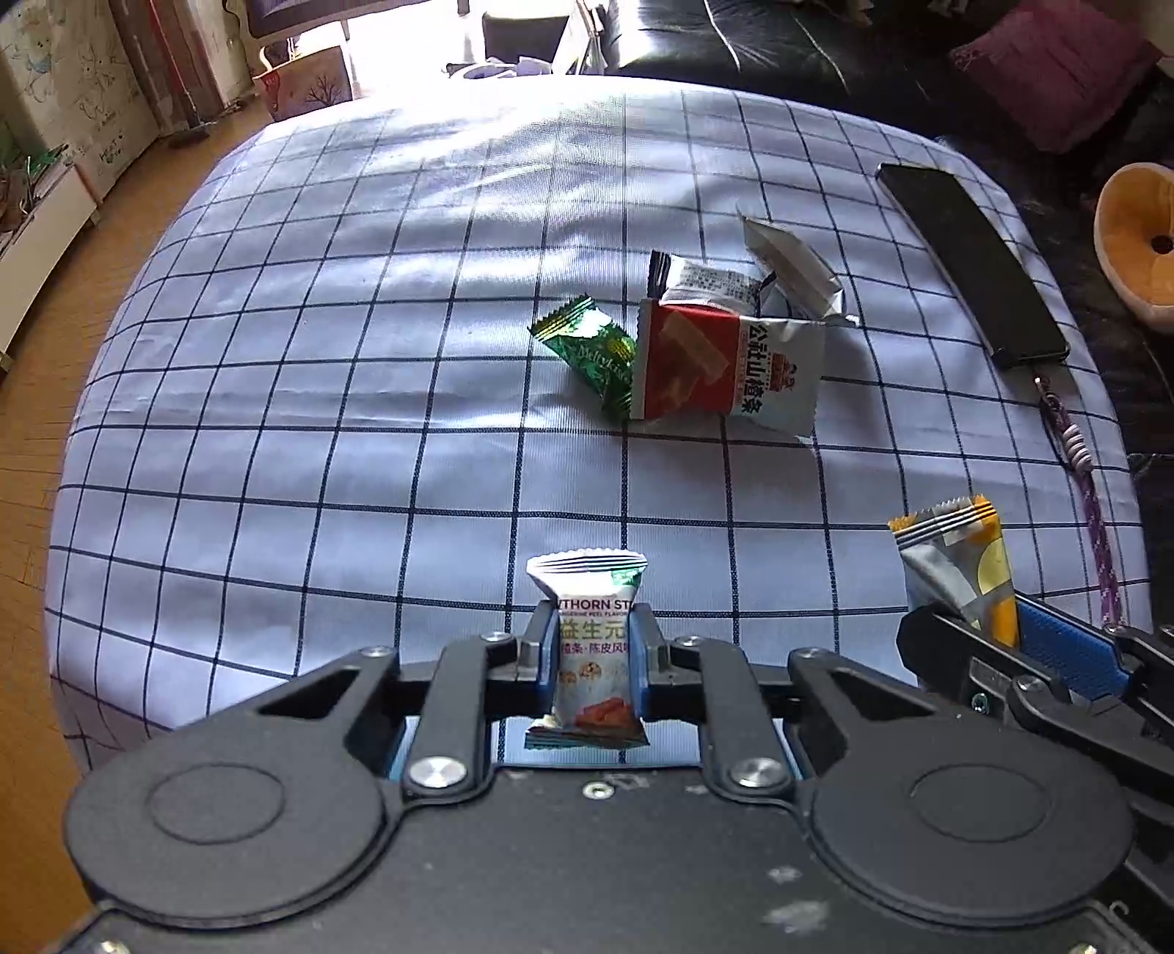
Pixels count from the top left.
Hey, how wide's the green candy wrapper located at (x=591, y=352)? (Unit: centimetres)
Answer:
2.6 centimetres
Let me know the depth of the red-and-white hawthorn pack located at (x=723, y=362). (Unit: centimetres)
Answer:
21.4 centimetres
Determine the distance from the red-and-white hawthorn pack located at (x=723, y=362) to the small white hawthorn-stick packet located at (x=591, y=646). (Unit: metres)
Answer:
0.131 metres
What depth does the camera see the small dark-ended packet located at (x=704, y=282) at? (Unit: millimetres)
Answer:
226 millimetres
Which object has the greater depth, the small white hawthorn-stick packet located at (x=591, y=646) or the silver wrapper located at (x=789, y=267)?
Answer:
the silver wrapper
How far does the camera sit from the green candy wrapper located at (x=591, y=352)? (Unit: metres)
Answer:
0.219 metres
